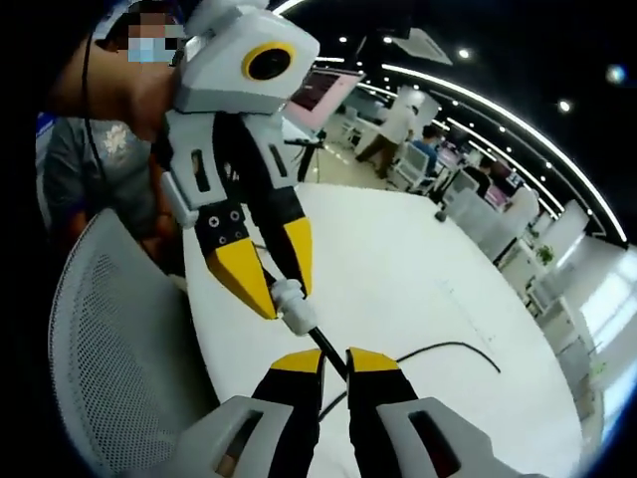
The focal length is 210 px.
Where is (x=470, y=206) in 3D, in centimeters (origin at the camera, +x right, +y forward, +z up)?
(84.6, 102.8, 24.2)

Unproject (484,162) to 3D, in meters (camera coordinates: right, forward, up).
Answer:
(2.103, 2.084, 1.137)

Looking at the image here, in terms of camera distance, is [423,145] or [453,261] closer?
[453,261]

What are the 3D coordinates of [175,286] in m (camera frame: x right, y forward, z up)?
(-0.264, 0.292, -0.068)

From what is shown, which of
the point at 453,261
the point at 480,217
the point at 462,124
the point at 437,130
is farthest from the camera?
the point at 462,124

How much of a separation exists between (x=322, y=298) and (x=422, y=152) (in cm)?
268.5

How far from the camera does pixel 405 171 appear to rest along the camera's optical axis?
9.092ft

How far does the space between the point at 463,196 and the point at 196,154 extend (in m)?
1.355

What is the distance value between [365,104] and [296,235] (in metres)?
5.985

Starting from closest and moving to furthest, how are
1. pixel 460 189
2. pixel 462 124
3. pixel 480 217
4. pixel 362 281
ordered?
pixel 362 281
pixel 480 217
pixel 460 189
pixel 462 124

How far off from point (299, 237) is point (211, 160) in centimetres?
7.2

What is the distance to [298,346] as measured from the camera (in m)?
0.281

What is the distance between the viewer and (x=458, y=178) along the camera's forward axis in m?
2.093

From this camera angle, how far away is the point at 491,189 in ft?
7.852

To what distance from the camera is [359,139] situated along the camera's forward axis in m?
4.057

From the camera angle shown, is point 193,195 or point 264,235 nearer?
point 193,195

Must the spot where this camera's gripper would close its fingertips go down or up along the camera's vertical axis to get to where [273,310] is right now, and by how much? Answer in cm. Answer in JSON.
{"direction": "up", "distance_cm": 2.6}

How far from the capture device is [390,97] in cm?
456.1

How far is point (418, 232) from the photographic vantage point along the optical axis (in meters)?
0.722

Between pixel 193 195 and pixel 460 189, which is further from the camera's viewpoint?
pixel 460 189

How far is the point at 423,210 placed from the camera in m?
0.937

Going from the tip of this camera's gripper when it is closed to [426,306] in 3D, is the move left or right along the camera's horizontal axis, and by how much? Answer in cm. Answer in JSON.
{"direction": "right", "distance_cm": 22.8}

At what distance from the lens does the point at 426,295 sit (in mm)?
476

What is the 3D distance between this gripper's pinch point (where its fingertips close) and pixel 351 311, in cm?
24.8

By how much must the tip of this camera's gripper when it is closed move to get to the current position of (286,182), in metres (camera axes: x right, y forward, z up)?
(-0.032, 0.010, 0.105)

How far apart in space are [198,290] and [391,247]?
19.06 inches

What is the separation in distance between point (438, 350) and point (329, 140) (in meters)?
4.650
